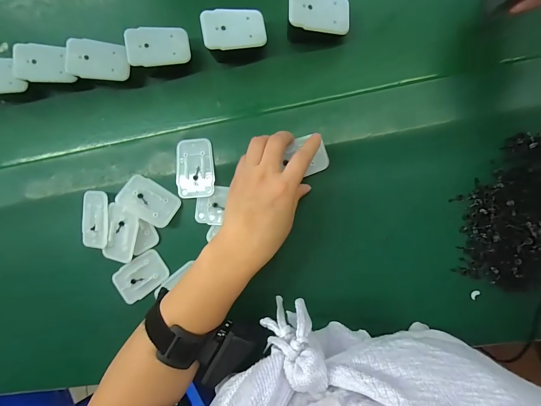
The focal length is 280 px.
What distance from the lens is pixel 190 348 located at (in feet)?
0.794

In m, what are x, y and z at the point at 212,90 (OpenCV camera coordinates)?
(-0.072, -0.140, 0.345)

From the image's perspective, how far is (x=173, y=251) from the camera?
0.340 m

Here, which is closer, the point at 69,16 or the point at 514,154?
the point at 514,154

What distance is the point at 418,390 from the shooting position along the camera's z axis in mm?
164

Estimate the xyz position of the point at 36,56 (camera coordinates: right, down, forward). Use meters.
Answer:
(-0.269, -0.169, 0.319)

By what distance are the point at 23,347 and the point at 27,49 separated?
1026 millimetres

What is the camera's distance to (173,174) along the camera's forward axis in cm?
33.6

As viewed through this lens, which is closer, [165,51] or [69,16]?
[165,51]

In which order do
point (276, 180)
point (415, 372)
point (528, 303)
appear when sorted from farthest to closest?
1. point (528, 303)
2. point (276, 180)
3. point (415, 372)

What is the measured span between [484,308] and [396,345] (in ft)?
0.561

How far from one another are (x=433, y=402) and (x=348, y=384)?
47 mm

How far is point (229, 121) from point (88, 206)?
0.204m

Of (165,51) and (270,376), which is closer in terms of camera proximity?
(270,376)

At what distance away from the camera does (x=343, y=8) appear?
29.9 cm

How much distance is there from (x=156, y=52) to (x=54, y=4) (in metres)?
0.177

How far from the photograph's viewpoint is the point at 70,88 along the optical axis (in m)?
0.339

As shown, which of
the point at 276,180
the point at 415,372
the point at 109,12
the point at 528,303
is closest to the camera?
the point at 415,372

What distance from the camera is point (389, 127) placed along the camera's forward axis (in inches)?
12.09

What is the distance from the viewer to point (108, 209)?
334 mm

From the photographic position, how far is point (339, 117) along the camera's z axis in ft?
1.037

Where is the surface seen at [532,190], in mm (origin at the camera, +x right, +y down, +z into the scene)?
(274, -13, 291)

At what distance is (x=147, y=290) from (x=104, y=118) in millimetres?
229
